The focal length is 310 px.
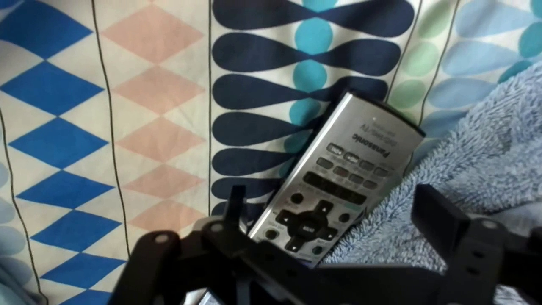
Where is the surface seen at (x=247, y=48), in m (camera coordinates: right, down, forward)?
(-0.012, -0.050, 0.145)

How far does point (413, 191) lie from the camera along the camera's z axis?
0.17 m

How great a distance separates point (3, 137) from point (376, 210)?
19.3 centimetres

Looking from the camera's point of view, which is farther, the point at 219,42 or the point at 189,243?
the point at 219,42

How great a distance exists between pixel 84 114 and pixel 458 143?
0.19m

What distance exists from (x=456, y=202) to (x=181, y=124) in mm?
142

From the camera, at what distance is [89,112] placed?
0.15m

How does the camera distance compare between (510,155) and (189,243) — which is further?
(510,155)

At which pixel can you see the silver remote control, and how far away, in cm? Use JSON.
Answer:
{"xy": [338, 178], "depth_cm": 16.7}

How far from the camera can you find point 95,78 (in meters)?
0.14

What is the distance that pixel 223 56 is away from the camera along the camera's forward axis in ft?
0.48

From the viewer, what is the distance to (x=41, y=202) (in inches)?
6.20

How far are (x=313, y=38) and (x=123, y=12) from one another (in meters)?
0.08

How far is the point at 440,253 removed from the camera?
0.437 feet

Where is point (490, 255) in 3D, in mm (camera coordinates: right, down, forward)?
(63, 29, 91)

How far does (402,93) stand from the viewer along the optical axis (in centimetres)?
16.1

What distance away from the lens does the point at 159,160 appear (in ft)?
0.53

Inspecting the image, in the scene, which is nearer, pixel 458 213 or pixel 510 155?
pixel 458 213
